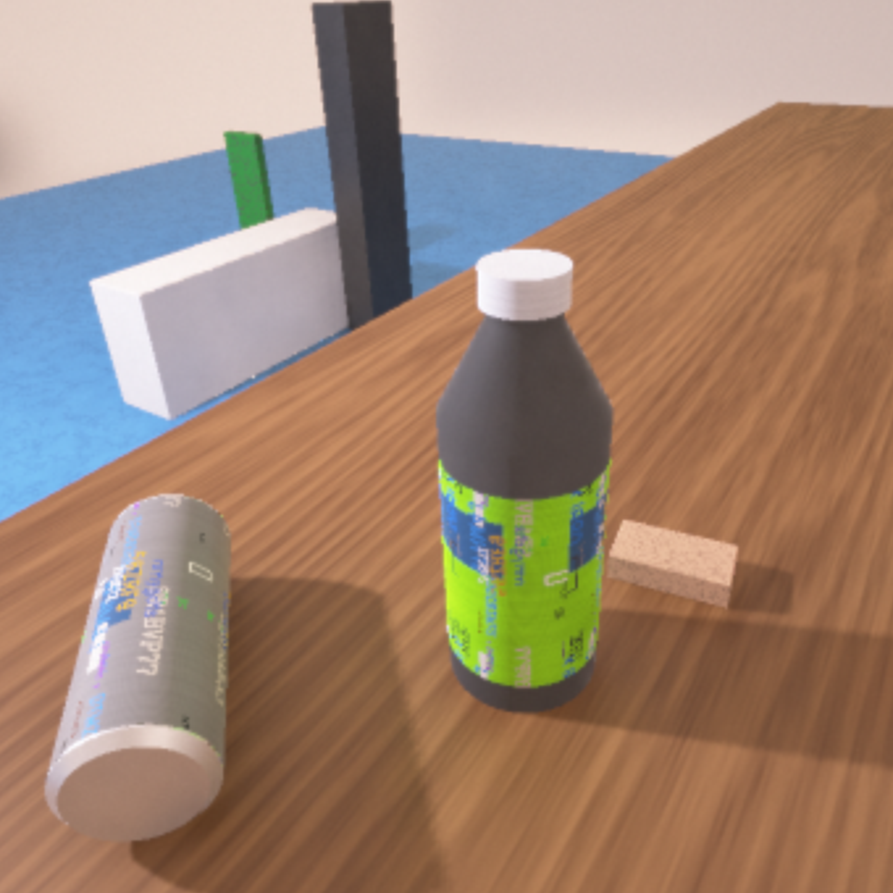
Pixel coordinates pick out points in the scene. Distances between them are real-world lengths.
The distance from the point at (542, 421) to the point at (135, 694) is 6.2 in.
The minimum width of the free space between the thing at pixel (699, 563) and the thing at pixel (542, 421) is 1.2 in.
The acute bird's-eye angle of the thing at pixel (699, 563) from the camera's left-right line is 25°.
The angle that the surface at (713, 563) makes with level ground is 1°.
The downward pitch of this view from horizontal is 32°.
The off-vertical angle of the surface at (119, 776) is 0°.
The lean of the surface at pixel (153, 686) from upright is 70°.
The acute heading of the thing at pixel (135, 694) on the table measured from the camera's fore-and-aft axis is 11°.
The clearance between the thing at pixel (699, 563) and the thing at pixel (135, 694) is 6.7 in.
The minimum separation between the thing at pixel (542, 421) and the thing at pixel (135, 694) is 3.4 in.
